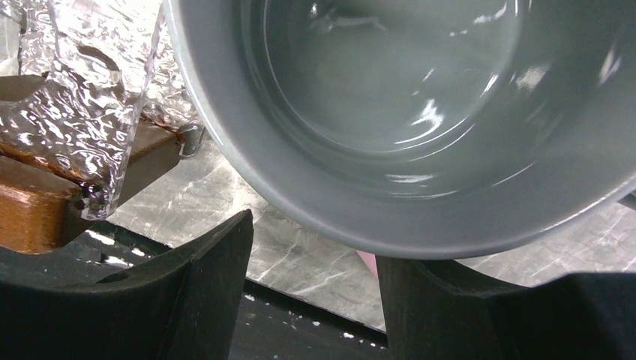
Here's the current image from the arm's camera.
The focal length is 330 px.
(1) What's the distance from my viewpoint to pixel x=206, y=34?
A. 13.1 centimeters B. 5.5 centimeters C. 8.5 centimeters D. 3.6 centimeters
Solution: B.
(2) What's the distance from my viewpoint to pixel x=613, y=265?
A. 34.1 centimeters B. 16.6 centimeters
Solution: B.
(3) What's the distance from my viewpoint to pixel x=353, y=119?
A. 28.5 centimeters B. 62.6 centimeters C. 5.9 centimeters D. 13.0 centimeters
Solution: D.
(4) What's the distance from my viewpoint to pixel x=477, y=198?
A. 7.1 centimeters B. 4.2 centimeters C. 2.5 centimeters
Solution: A.
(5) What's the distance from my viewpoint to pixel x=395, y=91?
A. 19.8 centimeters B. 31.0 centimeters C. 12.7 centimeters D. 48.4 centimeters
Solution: C.
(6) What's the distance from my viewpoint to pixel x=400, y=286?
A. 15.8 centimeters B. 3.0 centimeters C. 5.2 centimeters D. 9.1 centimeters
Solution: D.
